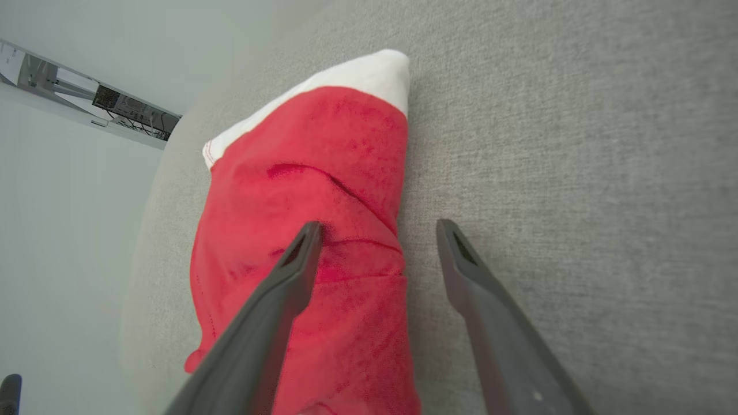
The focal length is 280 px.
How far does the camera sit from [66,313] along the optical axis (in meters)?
0.741

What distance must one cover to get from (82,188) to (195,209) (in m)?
0.766

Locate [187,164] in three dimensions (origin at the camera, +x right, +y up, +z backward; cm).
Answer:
(-23.3, 5.4, -36.4)

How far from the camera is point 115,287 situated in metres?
0.828

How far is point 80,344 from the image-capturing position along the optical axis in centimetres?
76.4

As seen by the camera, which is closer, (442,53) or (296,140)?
(296,140)

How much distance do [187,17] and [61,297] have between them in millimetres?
810

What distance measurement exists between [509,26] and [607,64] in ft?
0.156

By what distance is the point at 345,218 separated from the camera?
0.108 metres

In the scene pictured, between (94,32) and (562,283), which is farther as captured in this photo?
(94,32)

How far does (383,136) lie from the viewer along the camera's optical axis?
121 millimetres

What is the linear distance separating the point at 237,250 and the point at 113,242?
99.0cm

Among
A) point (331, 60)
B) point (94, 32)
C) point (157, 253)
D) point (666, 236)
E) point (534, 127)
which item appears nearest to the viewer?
point (666, 236)

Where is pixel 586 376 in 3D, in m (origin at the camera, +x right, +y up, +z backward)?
(0.065, -0.050, -0.082)

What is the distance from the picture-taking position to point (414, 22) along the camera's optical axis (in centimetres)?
16.9

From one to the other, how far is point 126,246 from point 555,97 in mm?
1107

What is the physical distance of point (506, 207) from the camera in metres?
0.107

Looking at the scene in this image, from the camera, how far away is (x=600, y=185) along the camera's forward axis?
92 millimetres

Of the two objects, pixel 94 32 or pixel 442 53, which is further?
pixel 94 32

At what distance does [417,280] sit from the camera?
122mm

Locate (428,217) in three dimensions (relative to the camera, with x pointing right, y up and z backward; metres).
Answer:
(0.027, -0.005, -0.126)

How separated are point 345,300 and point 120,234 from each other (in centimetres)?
104.0

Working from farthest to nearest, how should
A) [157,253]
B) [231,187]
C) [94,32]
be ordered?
[94,32] → [157,253] → [231,187]
